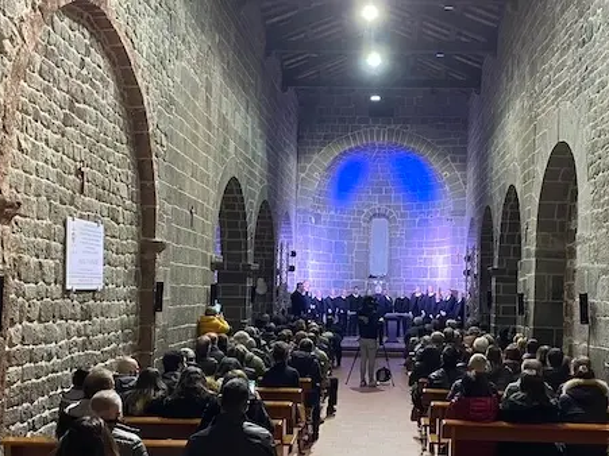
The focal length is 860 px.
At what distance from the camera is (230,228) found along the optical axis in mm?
14403

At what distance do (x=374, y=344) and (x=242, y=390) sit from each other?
9132mm

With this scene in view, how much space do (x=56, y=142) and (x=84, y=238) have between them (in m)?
0.91

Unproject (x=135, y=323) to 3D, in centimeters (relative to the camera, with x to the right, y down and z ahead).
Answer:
(-169, 95, 874)

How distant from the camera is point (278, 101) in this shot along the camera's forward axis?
18.0 metres

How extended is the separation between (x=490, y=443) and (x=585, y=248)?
10.2 ft

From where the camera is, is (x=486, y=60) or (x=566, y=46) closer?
(x=566, y=46)

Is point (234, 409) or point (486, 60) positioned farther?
point (486, 60)

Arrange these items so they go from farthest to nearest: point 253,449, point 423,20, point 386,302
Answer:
point 386,302, point 423,20, point 253,449

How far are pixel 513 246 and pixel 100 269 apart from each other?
8390mm

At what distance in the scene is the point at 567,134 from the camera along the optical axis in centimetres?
938

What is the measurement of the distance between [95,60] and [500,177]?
8.66m

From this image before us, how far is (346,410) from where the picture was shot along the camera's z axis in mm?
11354

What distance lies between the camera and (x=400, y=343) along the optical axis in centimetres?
2084

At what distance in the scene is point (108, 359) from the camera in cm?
791

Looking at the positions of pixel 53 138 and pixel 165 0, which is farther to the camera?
pixel 165 0

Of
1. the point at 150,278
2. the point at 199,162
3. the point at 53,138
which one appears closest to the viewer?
the point at 53,138

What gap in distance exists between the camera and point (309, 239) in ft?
72.2

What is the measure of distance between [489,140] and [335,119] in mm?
5826

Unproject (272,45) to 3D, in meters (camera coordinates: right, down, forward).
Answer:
(-0.59, -3.35, 15.83)

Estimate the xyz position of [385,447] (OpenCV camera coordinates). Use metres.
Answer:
(0.84, 2.27, 8.87)

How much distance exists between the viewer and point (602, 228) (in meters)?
7.96

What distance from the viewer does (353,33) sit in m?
16.5
